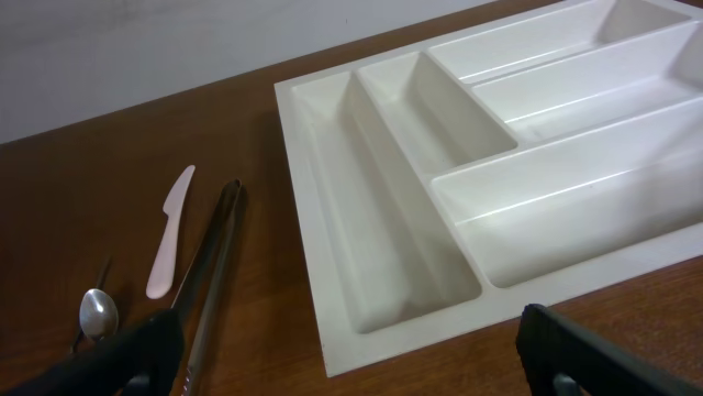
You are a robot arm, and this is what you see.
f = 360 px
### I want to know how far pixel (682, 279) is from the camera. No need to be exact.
~22 cm

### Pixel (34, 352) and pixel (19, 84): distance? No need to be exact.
~43 cm

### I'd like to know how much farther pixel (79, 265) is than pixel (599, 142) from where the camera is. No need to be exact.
~6 cm

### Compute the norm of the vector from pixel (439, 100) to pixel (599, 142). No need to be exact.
~15 cm

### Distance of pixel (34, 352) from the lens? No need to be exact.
~27 cm

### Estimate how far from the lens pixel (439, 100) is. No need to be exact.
~37 cm

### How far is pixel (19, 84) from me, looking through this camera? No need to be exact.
~50 cm

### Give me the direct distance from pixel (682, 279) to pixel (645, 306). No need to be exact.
~3 cm

